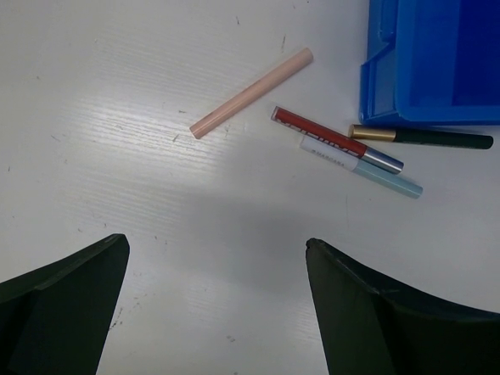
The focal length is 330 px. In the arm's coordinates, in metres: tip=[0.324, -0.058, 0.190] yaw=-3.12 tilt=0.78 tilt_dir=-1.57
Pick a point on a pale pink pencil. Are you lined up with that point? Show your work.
Pale pink pencil: at (302, 58)
Going straight down, the gripper lands at: (219, 205)
Offset right in the image: about 0.075 m
Offset up in the image: about 0.136 m
Image right, in the arm's axes = (cos(yaw), sin(yaw)) = (cos(-3.12), sin(-3.12)) = (-1.000, -0.022)
Image up, in the arm's axes = (-sin(yaw), cos(yaw)) = (0.022, -1.000)
Move = offset right * image right + offset up * image up = 0.075 * (-1.000, -0.022) + 0.136 * (0.022, -1.000) = (-0.072, -0.138) m
Target = tip + move = (0.324, -0.058) + (-0.072, -0.138) = (0.252, -0.196) m
Distance to move = sqrt((-0.072)^2 + (-0.138)^2) = 0.156 m
Lined up (within 0.02 m)? 0.156 >= 0.02, so no
